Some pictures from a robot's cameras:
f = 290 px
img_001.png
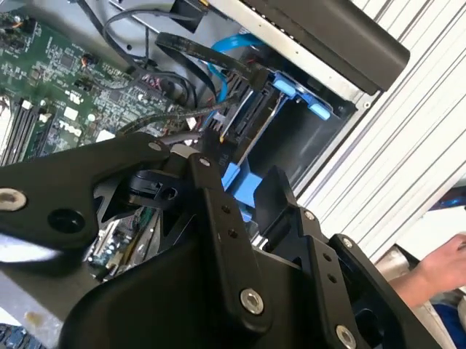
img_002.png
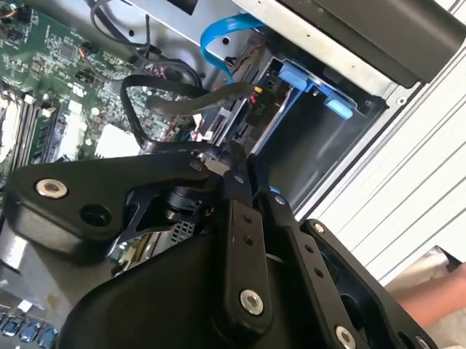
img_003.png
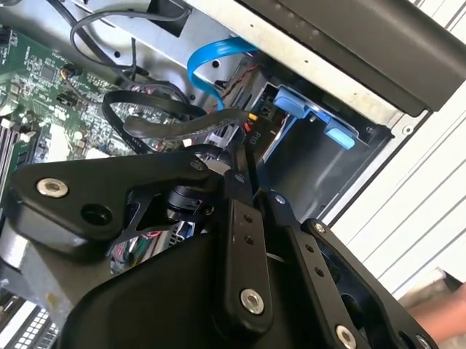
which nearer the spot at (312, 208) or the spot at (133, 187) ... the spot at (133, 187)
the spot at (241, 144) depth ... 16.4 cm
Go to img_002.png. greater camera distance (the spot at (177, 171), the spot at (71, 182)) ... the spot at (177, 171)
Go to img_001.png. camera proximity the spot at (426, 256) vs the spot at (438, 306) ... the spot at (426, 256)
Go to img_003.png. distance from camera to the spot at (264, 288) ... 7.2 cm
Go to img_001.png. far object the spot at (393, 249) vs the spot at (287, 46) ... the spot at (393, 249)
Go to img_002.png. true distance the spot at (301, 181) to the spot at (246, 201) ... 11.5 cm
